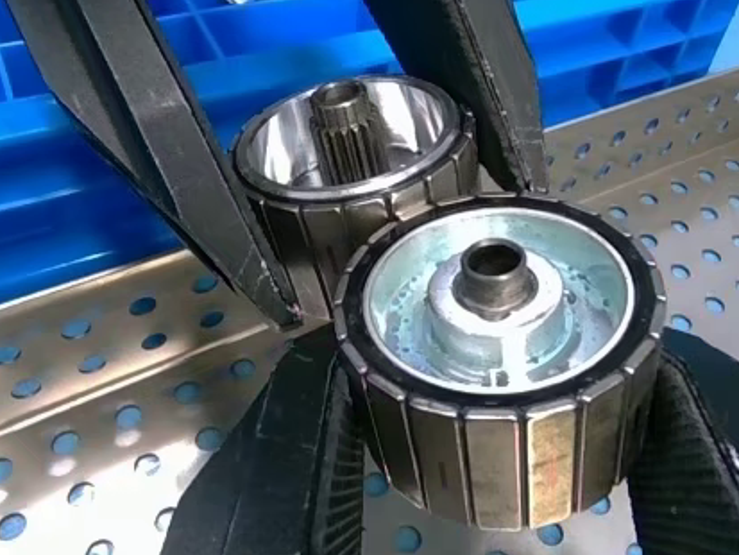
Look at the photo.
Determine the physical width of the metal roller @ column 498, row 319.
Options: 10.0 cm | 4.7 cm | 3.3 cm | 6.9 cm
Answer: 3.3 cm
